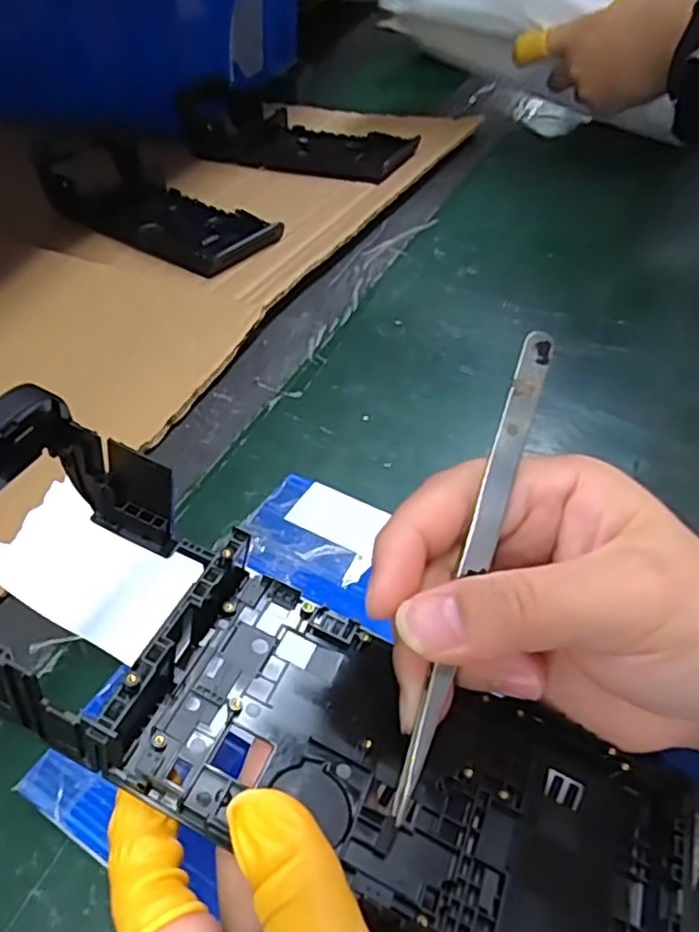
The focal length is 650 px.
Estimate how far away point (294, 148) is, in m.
0.558
